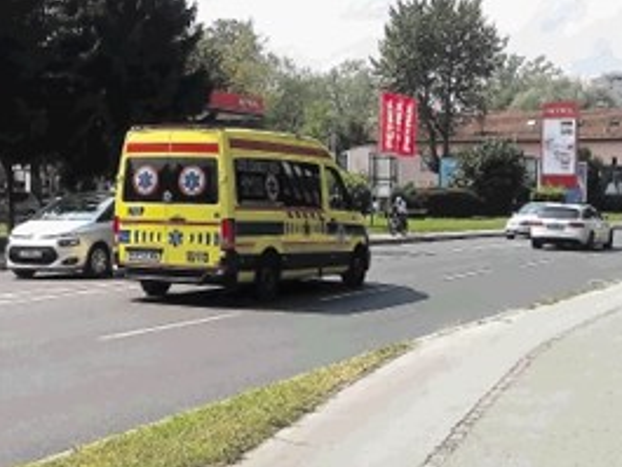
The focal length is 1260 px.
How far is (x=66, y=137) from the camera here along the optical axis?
136ft

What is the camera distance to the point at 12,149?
3741 centimetres

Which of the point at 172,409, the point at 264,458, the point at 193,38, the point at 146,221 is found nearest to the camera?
the point at 264,458

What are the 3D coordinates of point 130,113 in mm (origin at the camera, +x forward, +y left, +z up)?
(43226, 6228, 4128)

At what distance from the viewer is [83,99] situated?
138 feet

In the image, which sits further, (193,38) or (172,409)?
(193,38)

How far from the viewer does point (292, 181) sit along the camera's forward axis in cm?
2041

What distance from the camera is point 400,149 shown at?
5805 cm

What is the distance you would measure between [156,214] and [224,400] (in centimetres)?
926

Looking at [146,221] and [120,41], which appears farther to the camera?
[120,41]

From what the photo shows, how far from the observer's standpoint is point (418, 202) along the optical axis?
66966mm

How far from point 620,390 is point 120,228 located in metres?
10.5

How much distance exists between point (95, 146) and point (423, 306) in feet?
80.7

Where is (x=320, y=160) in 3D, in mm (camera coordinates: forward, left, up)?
(21324, -148, 1222)

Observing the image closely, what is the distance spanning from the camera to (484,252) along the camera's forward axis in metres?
37.7

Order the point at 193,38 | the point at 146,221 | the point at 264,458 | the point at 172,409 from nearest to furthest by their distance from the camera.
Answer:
the point at 264,458 < the point at 172,409 < the point at 146,221 < the point at 193,38

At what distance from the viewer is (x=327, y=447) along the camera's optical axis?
8.06 m

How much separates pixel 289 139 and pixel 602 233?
23048mm

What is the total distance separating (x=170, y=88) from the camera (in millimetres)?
44337

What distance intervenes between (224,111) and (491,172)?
1805cm

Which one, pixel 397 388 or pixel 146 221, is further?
pixel 146 221

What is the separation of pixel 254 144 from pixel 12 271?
8.25m

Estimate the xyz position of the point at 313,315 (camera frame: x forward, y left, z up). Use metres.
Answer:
(17.97, -0.03, -1.16)
